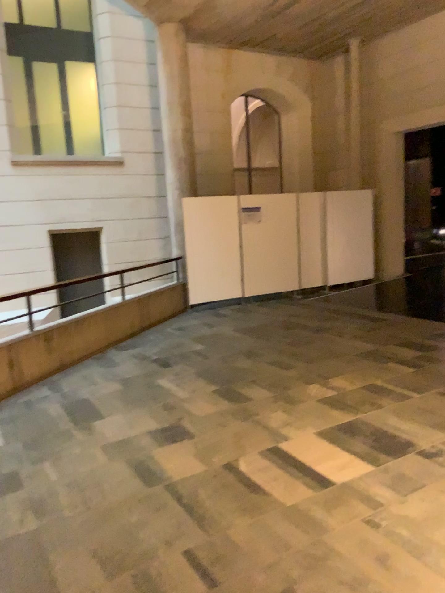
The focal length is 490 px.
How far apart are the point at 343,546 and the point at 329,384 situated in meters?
2.17

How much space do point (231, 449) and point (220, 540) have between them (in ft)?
3.08

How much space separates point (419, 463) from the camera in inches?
119

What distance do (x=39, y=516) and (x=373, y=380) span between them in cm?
297

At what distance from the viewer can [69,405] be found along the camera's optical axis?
430 centimetres

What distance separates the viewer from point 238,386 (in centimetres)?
453

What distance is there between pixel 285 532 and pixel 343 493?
482mm

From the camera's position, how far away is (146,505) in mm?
2734

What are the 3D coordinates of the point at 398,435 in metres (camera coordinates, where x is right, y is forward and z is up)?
(1.21, 3.38, -0.97)

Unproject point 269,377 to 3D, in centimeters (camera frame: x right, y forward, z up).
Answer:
(44, 472, -80)

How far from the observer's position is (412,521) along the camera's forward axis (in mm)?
2465

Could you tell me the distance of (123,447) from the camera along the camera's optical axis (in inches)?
136

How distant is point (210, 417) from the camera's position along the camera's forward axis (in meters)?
3.89

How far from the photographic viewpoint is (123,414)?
13.2 ft

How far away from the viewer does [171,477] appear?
119 inches

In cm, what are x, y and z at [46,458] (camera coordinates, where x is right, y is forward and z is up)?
(-121, 336, -112)
